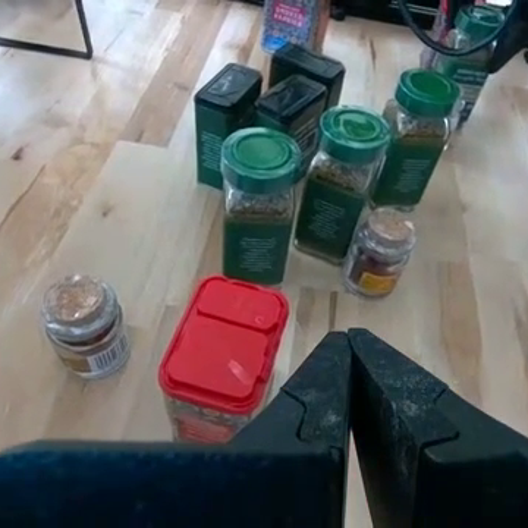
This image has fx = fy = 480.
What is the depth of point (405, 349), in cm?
32.5
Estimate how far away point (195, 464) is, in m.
0.034
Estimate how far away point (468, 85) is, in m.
0.458
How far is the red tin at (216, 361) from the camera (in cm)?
21.5
